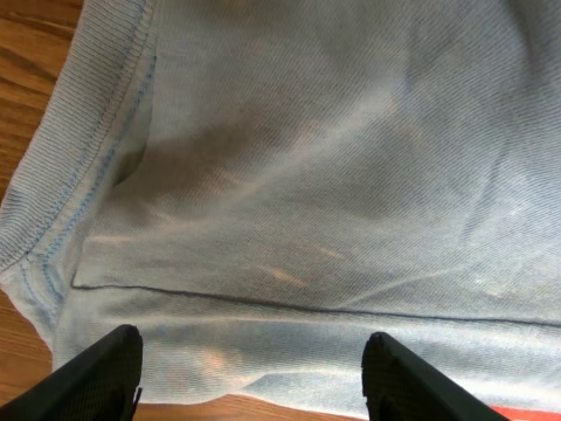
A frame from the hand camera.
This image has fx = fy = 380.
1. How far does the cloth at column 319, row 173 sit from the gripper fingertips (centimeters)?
5.3 cm
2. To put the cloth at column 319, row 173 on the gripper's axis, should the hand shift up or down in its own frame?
up
